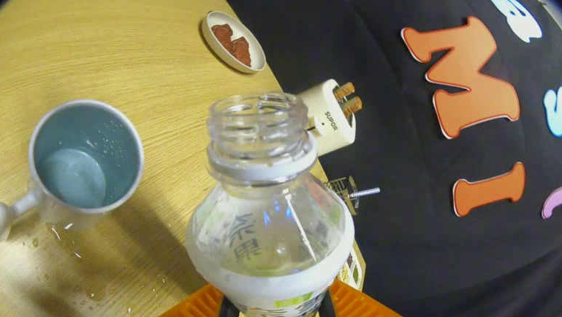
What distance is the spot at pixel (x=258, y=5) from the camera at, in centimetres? It's 60.2 cm away.
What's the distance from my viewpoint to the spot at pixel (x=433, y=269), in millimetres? About 676 mm from the camera.
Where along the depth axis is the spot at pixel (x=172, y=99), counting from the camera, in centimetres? Approximately 31.6 cm.
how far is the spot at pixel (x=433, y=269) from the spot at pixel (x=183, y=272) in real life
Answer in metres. It comes to 0.886 m.
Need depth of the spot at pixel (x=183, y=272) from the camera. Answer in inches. 8.9 in, roughly.
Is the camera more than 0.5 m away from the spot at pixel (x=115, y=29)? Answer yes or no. No
